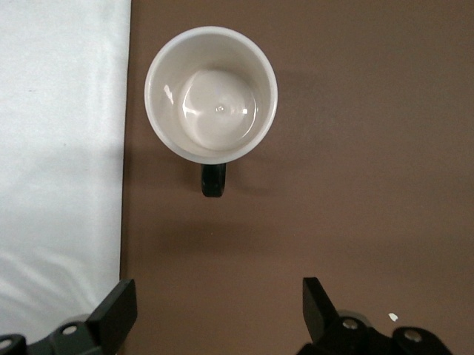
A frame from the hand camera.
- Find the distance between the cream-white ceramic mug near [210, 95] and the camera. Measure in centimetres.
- 28.3 centimetres.
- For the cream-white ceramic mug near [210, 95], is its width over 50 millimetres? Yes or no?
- Yes.
